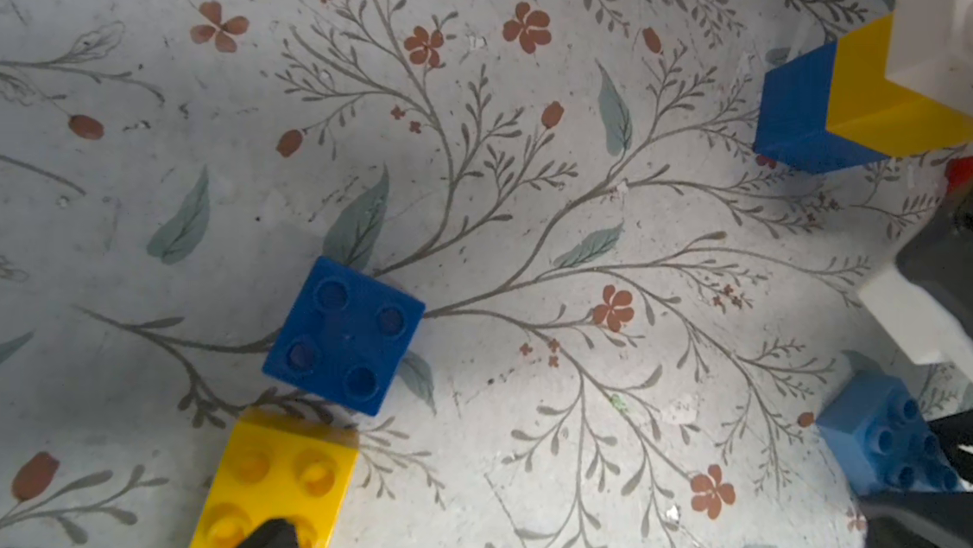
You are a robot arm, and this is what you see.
If a sheet were pulled sideways across the picture so it covered the small blue square brick at column 348, row 331 before the yellow block at column 889, row 118, which side would it come from, left or right?
Options: left | right
left

Cropping steadily from the left border, which object starts losing pixels first: the small blue square brick at column 348, row 331 or the yellow block at column 889, row 118?
Options: the yellow block | the small blue square brick
the small blue square brick

Pulling a blind down over this picture from the top, which disappears first: the small blue square brick at column 348, row 331 or the yellow block at column 889, row 118?
Options: the yellow block | the small blue square brick
the yellow block

